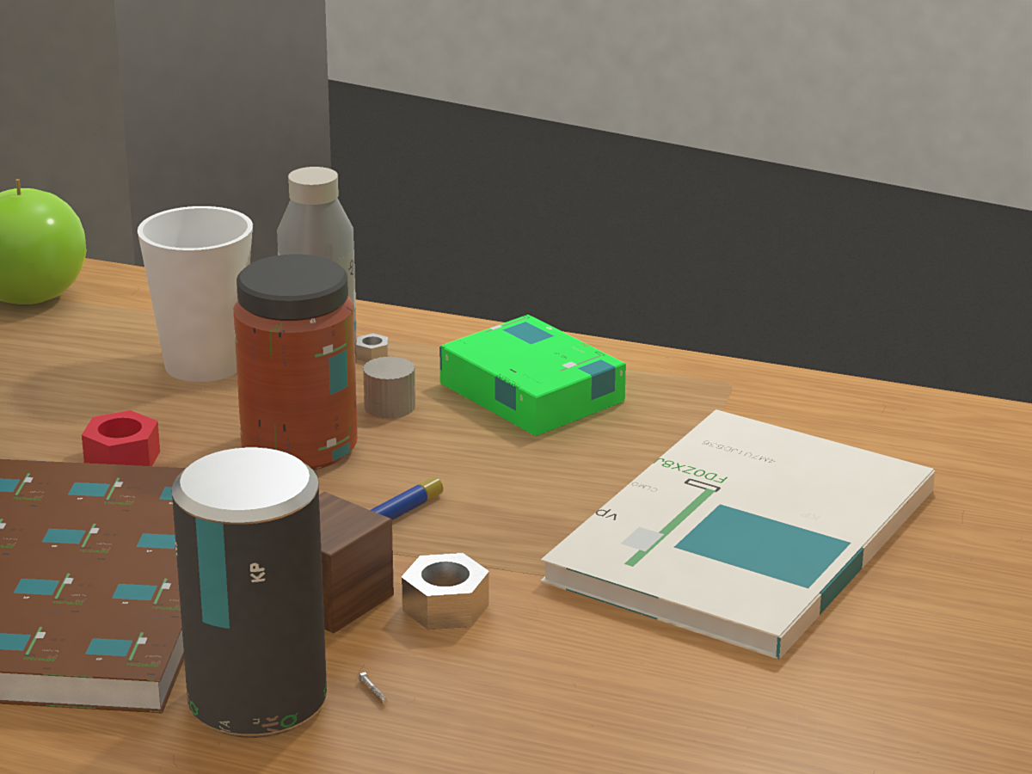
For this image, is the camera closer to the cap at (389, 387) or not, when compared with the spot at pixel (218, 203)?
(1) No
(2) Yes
(2)
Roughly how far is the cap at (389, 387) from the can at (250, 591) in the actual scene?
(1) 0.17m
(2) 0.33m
(2)
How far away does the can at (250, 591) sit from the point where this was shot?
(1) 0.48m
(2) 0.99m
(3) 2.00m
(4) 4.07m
(2)
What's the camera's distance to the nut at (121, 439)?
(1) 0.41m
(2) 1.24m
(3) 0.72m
(2)
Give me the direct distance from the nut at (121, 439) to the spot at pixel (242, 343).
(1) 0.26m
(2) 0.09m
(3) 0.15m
(2)
